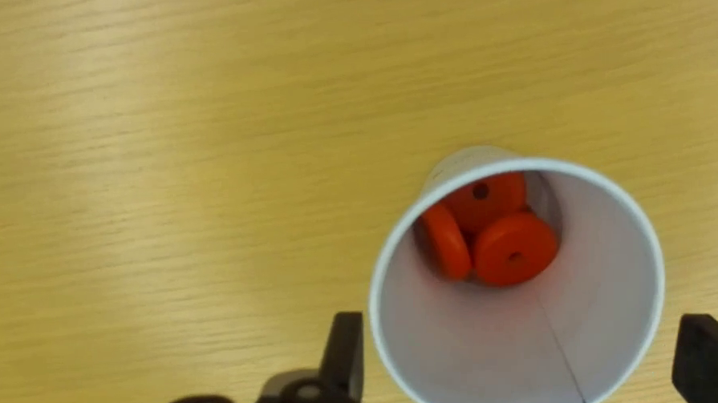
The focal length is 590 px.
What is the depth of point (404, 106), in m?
0.264
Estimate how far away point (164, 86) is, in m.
0.263
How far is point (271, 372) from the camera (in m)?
0.315
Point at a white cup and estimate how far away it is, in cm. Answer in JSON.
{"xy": [506, 356], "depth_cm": 22.3}
